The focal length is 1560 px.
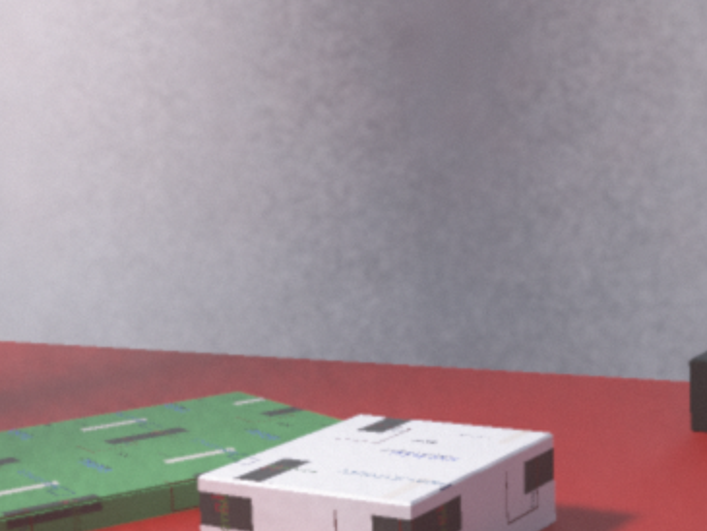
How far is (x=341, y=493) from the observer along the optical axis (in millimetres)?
426

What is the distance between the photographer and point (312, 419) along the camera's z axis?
1.990ft

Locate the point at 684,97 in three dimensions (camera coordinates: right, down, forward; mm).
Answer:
(193, -98, 912)

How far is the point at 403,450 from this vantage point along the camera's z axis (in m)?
0.472

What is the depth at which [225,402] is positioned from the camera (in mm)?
646

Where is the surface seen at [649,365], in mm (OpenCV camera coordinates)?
(178, 60, 942)

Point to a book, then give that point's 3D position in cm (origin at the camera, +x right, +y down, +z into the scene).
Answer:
(86, 469), at (-9.3, 7.1, 54.0)

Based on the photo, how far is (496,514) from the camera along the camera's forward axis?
45.7cm

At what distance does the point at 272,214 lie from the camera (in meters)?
1.056

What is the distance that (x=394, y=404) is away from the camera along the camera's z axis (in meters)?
0.679

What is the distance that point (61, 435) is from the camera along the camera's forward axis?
1.955 feet
